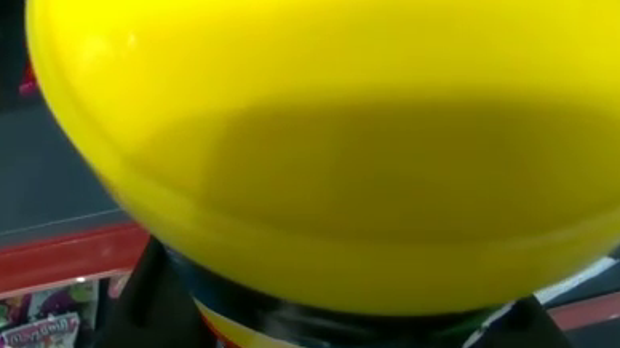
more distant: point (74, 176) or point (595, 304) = point (595, 304)
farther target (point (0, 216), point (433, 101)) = point (0, 216)
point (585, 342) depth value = 44.3 inches
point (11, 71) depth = 18.4 inches
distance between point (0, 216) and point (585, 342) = 45.3 inches
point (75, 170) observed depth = 15.3 inches
